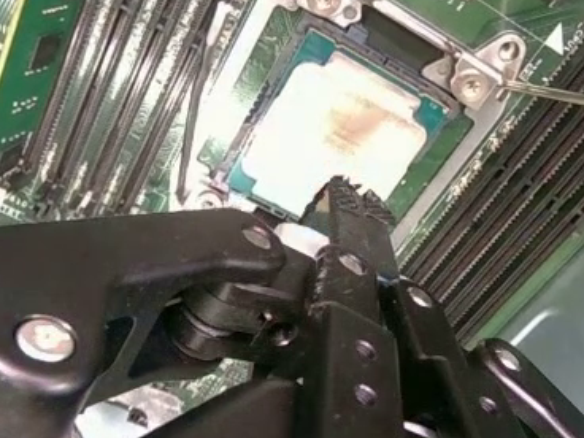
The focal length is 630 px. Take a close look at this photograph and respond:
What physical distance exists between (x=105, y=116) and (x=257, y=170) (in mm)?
47

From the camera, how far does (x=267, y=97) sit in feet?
0.586

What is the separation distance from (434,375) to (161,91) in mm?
119

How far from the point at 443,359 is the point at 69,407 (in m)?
0.060

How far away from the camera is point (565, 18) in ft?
0.554

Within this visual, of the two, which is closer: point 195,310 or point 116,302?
point 116,302

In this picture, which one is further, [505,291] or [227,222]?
[505,291]

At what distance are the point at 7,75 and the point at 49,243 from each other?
0.084 m

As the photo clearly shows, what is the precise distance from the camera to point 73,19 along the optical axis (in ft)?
0.547

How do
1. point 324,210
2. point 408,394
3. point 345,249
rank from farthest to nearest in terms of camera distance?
point 324,210 > point 345,249 > point 408,394

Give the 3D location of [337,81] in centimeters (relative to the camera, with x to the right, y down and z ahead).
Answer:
(1.2, -3.7, 17.2)

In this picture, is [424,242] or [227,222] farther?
[424,242]

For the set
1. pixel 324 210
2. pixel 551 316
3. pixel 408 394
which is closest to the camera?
pixel 408 394

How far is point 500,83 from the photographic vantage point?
0.567 feet

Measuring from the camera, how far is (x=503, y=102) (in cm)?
17.8

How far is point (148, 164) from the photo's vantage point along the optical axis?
193mm

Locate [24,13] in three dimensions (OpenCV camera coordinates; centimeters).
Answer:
(-5.9, -4.6, 14.3)

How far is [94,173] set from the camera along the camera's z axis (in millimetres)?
195

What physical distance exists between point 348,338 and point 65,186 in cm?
13.2

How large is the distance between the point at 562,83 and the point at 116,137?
0.129m

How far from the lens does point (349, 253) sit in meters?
0.130

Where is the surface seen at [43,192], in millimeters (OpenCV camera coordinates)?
(-75, -8, 193)

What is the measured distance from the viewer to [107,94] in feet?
0.599
